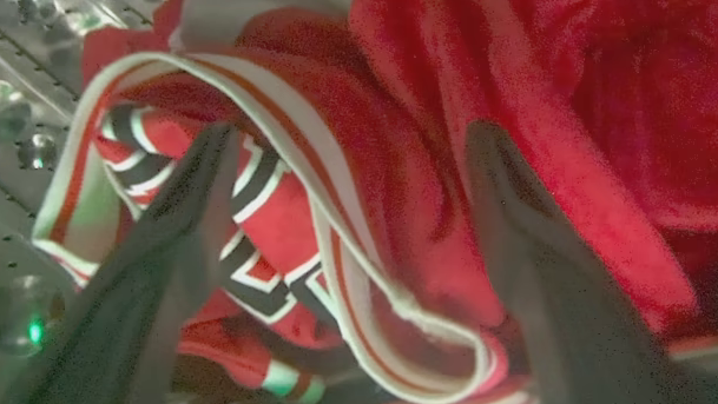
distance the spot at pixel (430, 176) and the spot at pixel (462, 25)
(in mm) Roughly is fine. 34
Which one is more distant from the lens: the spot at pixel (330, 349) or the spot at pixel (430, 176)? spot at pixel (330, 349)
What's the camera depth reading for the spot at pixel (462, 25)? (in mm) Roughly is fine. 124
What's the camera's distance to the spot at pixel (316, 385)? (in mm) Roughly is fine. 146
